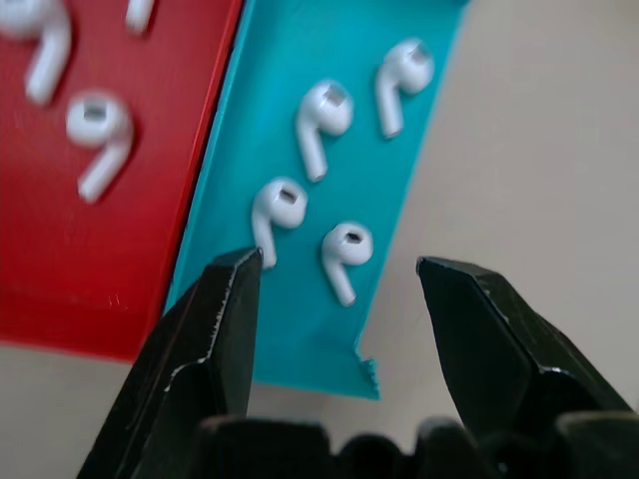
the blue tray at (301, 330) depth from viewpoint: 15.1 centimetres
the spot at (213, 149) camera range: 11.9 centimetres
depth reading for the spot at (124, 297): 13.4 centimetres
